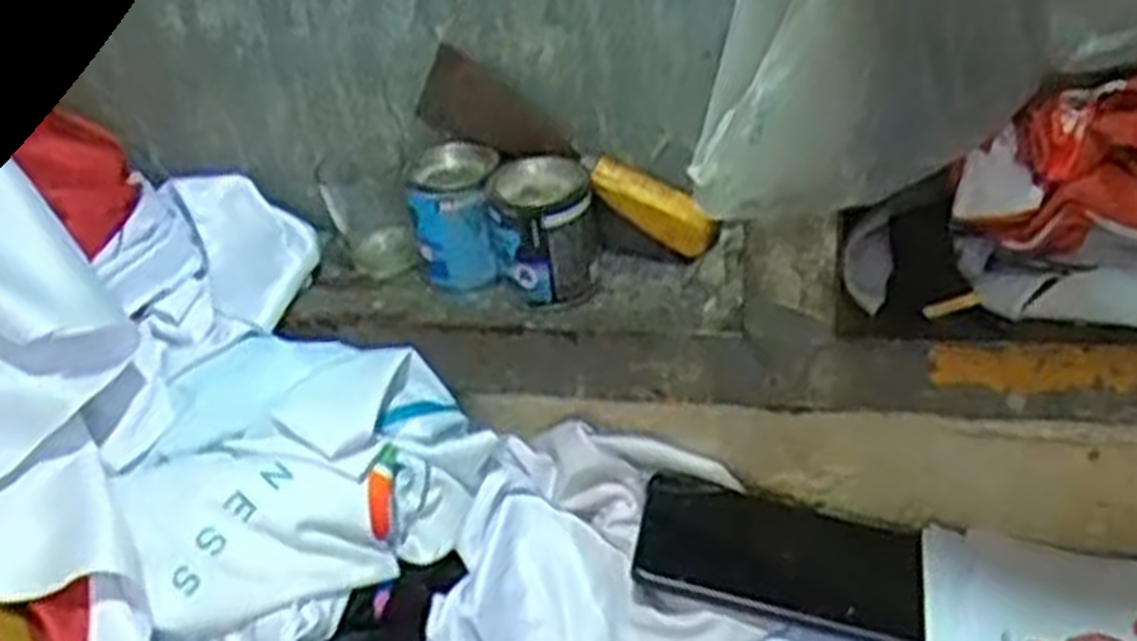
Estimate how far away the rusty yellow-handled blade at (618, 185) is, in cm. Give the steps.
Edges: (426, 78), (705, 253)
Physical size ≈ 17.1 cm
Apparent size = √((705 − 426)² + (253 − 78)²) = 329 px
Focal length ≈ 1190 px
Depth = focal length × physical size ÷ apparent size = 1190 × 17.1 ÷ 329 = 61.9 cm
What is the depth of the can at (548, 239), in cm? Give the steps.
Edges: (542, 155), (542, 305)
Physical size ≈ 7.7 cm
Apparent size = 305 − 155 = 150 px
Depth = focal length × physical size ÷ apparent size = 1190 × 7.7 ÷ 150 = 61.1 cm
